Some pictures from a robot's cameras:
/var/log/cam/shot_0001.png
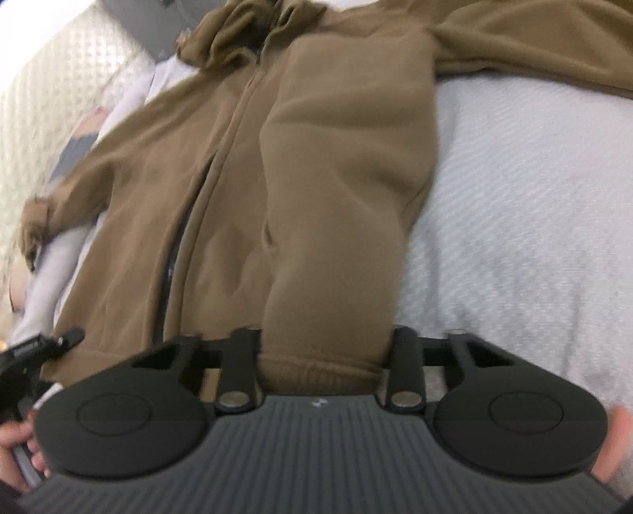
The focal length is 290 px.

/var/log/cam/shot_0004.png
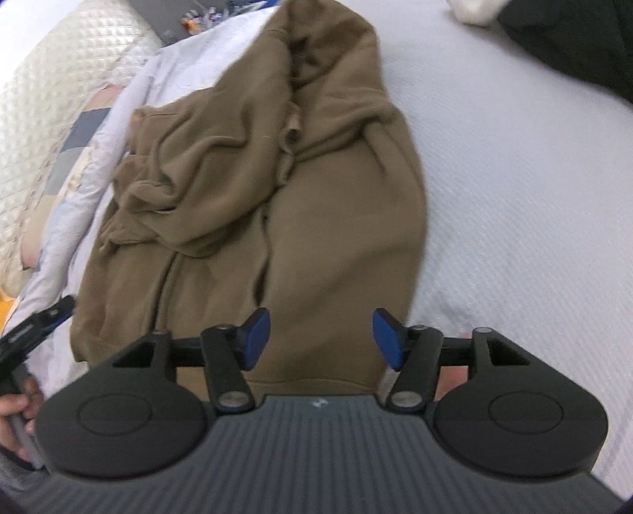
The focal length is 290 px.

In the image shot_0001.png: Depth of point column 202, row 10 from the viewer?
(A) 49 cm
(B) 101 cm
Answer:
(B)
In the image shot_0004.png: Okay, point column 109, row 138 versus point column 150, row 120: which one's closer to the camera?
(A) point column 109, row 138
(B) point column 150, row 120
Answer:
(B)
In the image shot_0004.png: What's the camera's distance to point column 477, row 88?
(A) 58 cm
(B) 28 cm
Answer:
(B)
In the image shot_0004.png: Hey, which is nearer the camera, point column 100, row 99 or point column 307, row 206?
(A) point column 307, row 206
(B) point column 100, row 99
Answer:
(A)
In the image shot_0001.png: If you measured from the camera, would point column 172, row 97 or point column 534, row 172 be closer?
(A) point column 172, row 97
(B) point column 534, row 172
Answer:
(B)
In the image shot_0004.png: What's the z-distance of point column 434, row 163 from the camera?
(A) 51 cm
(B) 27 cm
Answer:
(B)
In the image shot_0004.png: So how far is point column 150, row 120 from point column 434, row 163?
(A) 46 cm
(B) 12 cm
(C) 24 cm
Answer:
(A)
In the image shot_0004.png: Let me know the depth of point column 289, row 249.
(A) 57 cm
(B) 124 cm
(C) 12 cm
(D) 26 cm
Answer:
(D)
